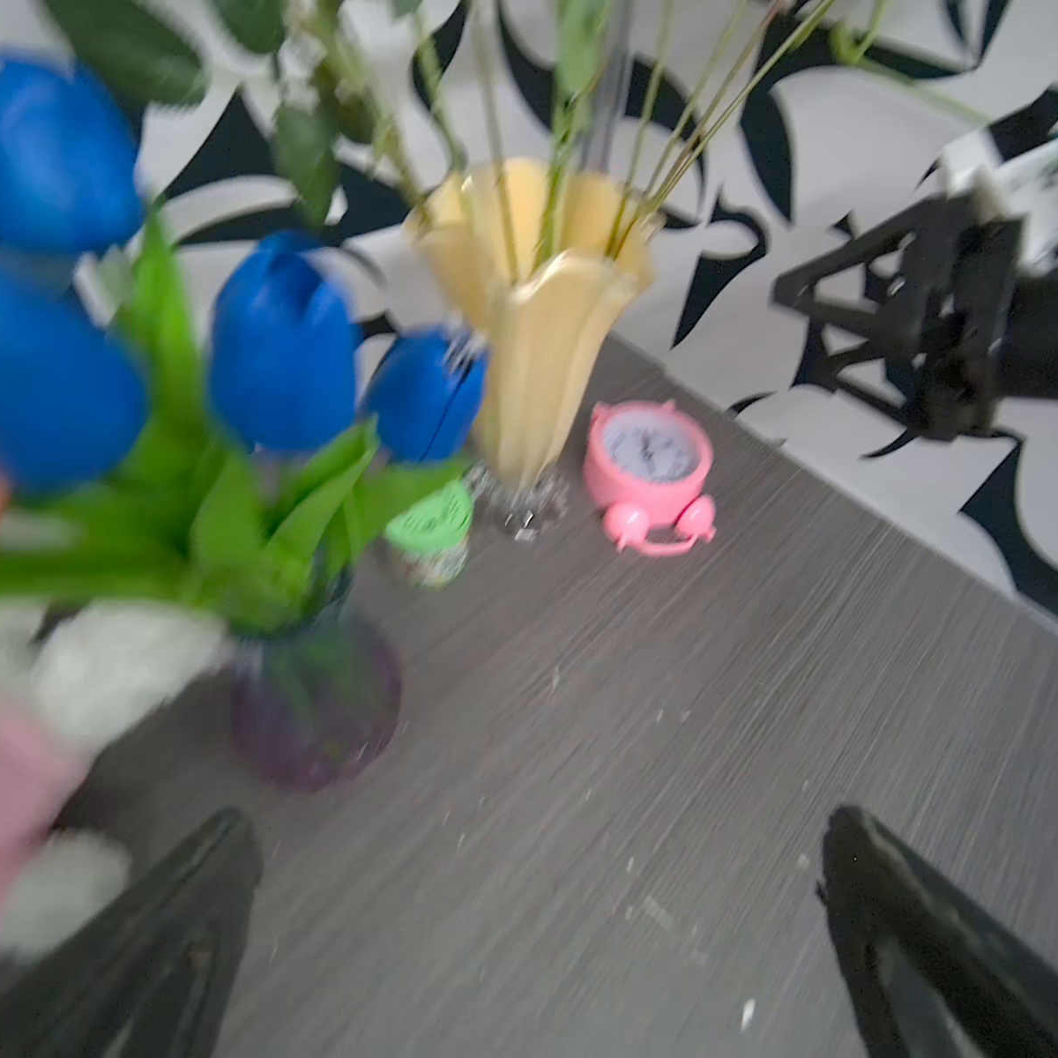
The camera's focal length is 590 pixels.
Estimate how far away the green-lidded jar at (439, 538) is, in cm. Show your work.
Real size ≈ 6.3 cm
Edges: (394, 567), (471, 519)
Size in pixels = √((471 − 394)² + (567 − 519)²) = 91 px
Distance from the camera = focal length × real size ÷ size in pixels = 590 × 6.3 ÷ 91 = 40.8 cm
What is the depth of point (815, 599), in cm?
47.1
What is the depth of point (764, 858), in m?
0.344
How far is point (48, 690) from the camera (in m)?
0.297
